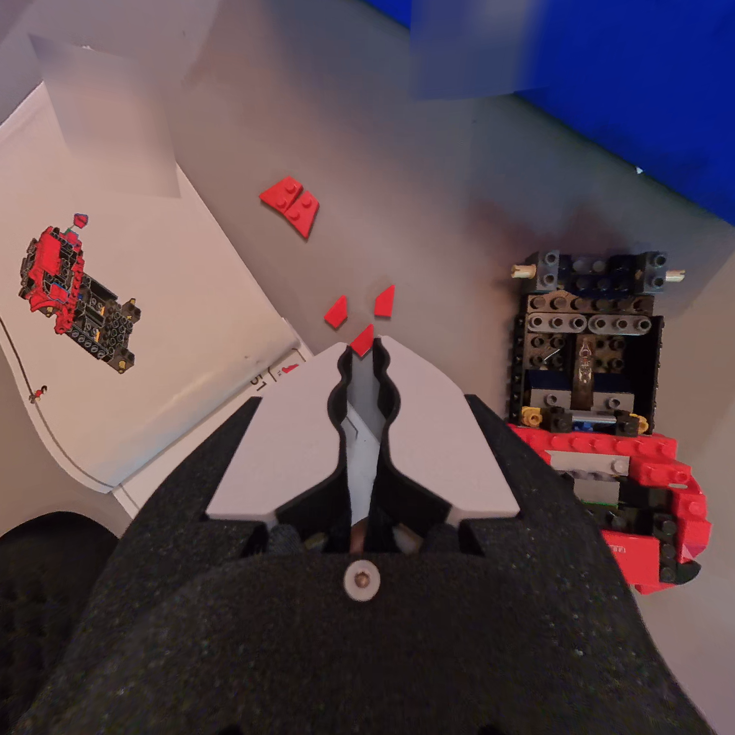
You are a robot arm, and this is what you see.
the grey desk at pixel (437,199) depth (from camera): 14.2 centimeters
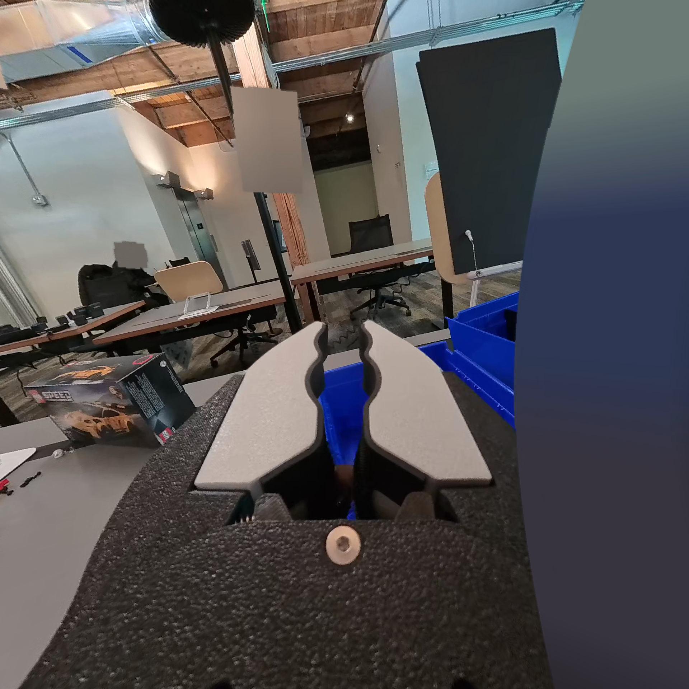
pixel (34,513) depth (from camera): 42.4 centimeters
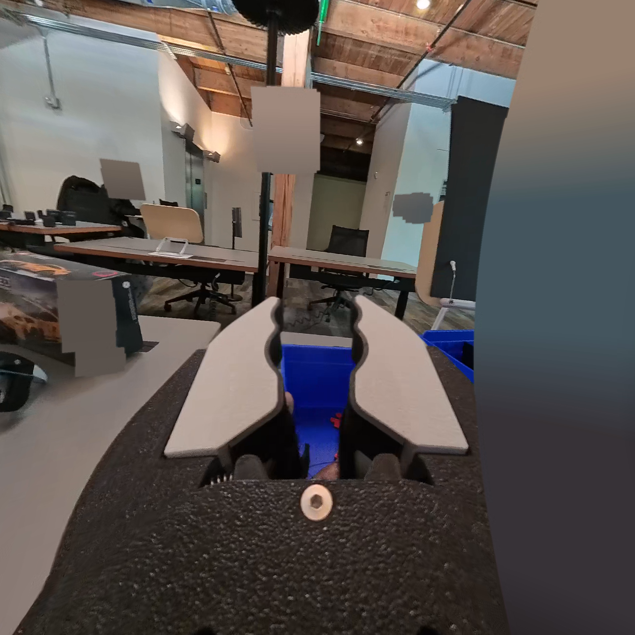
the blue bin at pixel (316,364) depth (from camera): 39.9 centimeters
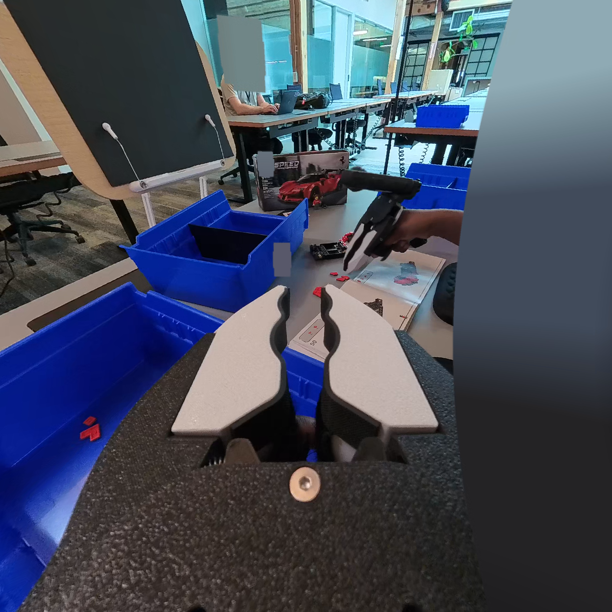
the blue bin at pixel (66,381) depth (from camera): 26.7 centimeters
